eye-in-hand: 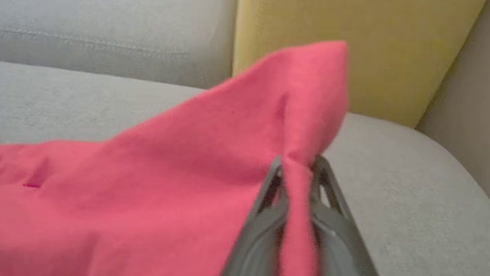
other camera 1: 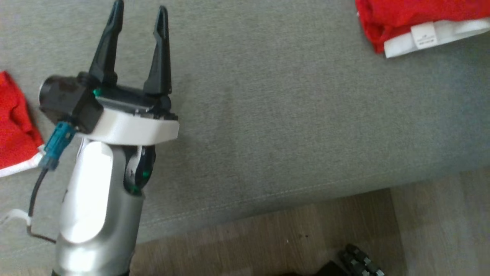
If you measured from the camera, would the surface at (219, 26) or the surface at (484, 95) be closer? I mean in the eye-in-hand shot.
The surface at (484, 95).
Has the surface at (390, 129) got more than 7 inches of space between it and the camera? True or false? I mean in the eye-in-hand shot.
True.
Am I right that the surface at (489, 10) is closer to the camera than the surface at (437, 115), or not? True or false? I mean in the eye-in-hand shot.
True.
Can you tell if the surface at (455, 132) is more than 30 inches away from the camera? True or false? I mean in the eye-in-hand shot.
False.
